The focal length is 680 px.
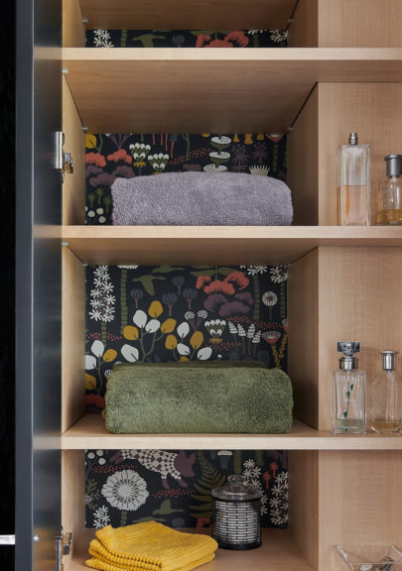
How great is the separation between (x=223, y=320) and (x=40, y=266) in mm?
781

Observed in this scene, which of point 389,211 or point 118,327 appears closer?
point 389,211

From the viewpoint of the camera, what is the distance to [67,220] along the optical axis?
134cm

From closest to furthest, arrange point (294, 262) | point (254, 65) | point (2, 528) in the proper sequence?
point (2, 528) → point (254, 65) → point (294, 262)

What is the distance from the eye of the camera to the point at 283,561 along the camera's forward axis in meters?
1.39

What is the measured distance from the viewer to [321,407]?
4.47ft

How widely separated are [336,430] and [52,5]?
0.90 metres

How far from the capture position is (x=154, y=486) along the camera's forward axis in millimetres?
1625

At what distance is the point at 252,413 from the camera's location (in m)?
1.31

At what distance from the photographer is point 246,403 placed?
1312 mm

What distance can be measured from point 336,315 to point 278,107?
49 centimetres

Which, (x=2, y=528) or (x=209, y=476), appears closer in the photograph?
(x=2, y=528)

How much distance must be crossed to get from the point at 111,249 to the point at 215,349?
414mm

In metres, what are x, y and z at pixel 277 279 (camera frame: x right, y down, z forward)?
(0.19, -0.01, 1.69)

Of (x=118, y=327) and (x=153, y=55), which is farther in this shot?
(x=118, y=327)

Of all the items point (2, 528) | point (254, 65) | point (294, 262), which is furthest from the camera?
point (294, 262)

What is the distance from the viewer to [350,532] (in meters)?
1.34

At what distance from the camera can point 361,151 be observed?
136 centimetres

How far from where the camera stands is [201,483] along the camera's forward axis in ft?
5.35

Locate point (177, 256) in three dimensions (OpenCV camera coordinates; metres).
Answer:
(-0.05, -0.06, 1.52)

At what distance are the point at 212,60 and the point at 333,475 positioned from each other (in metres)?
0.83

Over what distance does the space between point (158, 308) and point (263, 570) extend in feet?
2.14

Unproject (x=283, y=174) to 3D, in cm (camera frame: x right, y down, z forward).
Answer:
(20, -27, 173)
